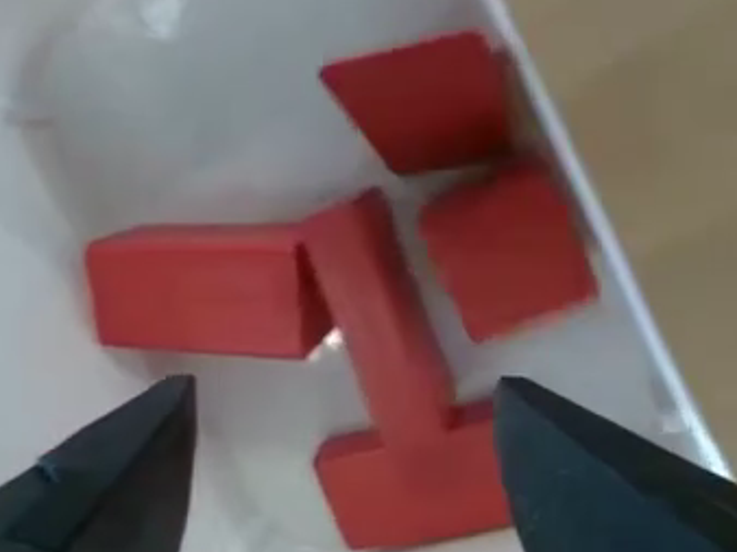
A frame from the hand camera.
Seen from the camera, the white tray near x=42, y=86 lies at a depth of 21 cm.
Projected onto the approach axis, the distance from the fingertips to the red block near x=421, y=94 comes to 5 cm.
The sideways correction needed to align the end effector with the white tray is 9 cm to the left.
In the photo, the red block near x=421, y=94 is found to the right of the gripper.
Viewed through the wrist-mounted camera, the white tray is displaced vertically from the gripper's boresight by 4 cm up.
